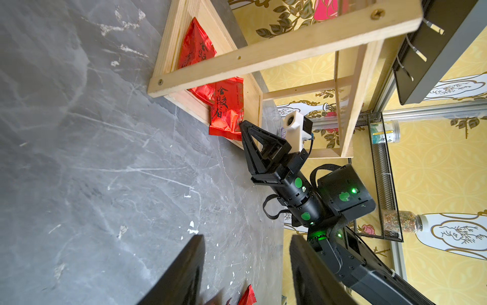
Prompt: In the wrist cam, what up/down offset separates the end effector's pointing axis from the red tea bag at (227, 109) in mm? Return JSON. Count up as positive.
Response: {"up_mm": 20}

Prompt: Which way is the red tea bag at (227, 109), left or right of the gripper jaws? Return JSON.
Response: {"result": "left"}

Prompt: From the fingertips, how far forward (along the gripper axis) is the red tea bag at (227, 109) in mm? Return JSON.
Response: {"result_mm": 194}

